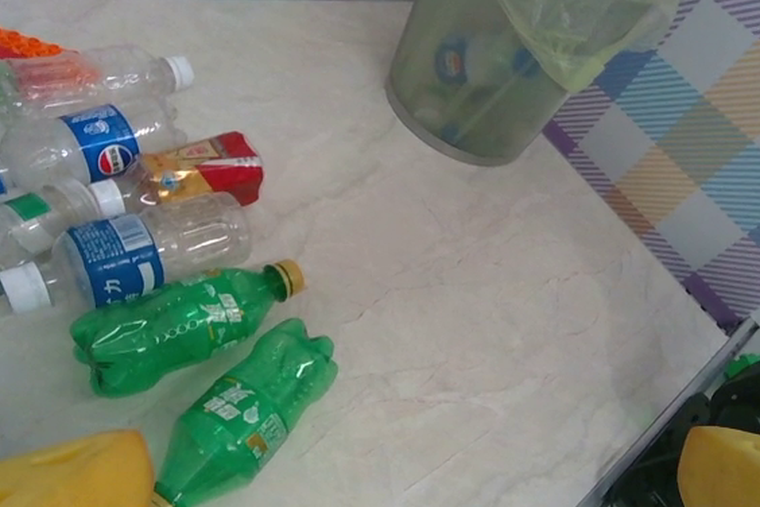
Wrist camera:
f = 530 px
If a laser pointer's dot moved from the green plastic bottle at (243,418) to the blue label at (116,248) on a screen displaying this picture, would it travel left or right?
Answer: Left.
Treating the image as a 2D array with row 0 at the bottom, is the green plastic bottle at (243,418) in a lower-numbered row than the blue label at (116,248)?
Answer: Yes.
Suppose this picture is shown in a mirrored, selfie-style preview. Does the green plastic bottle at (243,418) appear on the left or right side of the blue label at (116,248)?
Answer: Left.
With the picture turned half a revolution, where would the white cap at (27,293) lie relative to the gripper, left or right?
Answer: Right.
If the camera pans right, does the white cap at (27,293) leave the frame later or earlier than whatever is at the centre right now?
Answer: Earlier.
